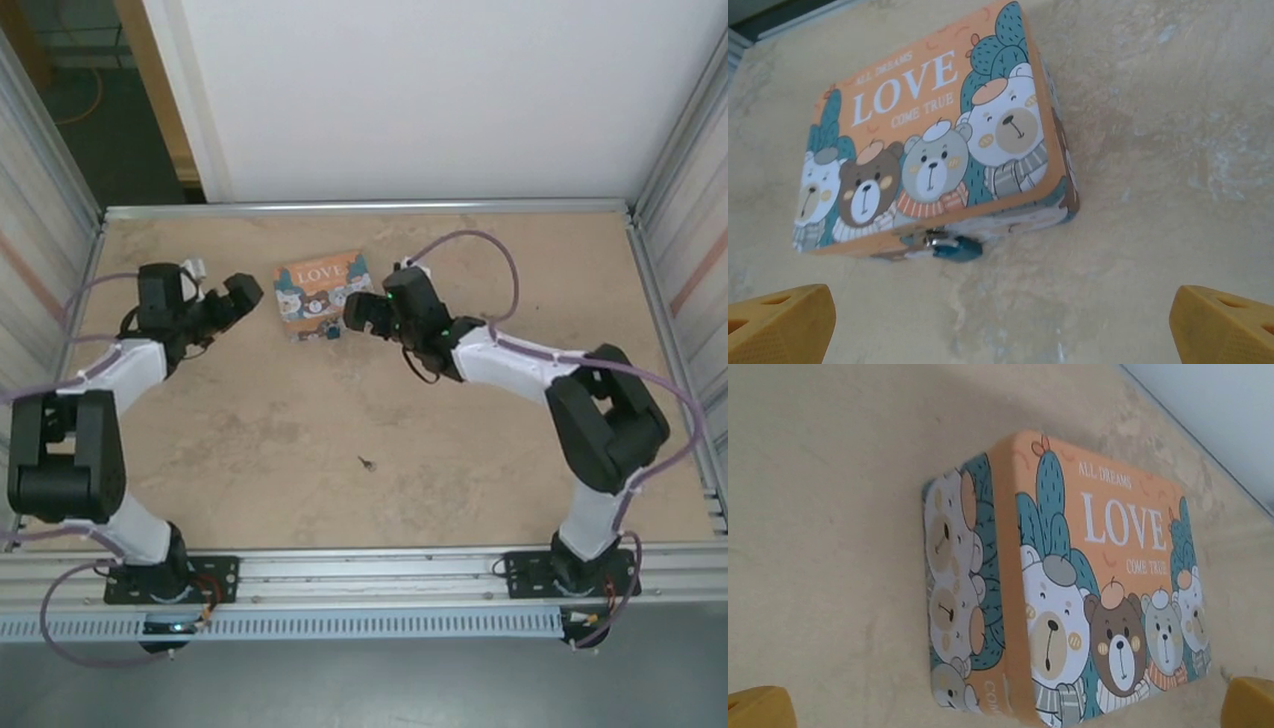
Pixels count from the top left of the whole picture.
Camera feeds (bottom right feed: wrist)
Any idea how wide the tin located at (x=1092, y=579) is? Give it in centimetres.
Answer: 12.7 cm
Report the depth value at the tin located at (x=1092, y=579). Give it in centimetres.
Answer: 20.7 cm
